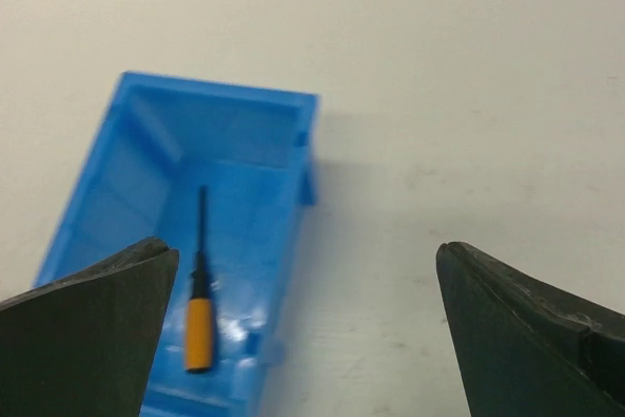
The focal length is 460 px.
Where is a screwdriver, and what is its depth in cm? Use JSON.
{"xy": [199, 310], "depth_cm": 36.1}
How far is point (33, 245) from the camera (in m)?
0.398
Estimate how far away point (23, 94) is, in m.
0.460
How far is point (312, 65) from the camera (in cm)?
46.0
